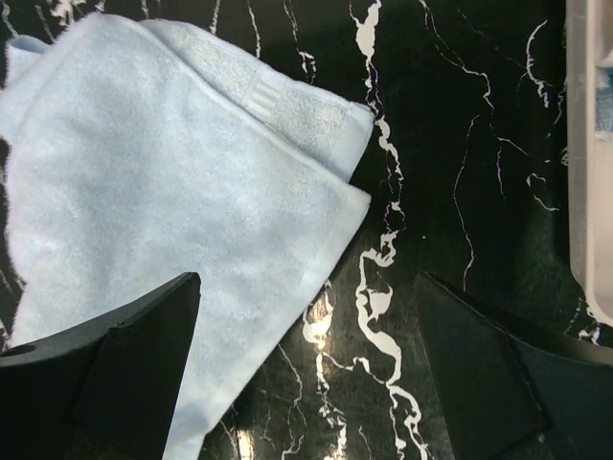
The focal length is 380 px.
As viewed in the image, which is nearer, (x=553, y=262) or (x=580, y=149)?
(x=580, y=149)

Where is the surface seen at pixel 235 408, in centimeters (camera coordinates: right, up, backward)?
(-5.8, -13.5, -28.8)

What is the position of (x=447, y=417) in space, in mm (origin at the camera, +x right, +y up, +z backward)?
(43, -57, -116)

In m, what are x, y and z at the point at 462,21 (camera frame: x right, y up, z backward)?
(0.078, 0.110, -0.191)

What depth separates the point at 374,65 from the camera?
0.210 metres

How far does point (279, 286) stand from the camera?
0.228 metres

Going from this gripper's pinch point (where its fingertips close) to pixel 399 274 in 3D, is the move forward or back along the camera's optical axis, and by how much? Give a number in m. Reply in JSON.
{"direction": "forward", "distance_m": 0.076}

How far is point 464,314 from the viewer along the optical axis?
0.103 meters

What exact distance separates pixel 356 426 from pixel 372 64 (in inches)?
9.09

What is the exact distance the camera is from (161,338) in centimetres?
11.2

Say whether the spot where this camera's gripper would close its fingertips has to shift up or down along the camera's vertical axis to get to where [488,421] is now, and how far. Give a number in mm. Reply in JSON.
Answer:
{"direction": "down", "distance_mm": 26}

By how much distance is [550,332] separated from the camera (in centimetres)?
8.7

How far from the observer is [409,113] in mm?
208

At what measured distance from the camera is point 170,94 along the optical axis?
0.231 meters

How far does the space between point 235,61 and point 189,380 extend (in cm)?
20.0

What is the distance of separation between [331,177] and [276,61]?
0.081 metres

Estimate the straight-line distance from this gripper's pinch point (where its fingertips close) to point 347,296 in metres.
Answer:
0.096

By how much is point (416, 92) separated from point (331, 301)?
135 mm

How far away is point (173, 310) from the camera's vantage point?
122mm

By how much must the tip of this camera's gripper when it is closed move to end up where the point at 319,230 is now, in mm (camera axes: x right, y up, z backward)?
(7, 22, -71)

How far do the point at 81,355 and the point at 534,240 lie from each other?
207 millimetres

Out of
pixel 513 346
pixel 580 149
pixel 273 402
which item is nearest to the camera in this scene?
pixel 513 346

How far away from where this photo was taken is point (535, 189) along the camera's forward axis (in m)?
0.193

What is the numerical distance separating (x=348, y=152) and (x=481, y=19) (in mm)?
94

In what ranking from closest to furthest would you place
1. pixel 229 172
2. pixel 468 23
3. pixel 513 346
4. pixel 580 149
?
pixel 513 346 → pixel 580 149 → pixel 468 23 → pixel 229 172

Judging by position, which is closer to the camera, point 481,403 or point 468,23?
point 481,403
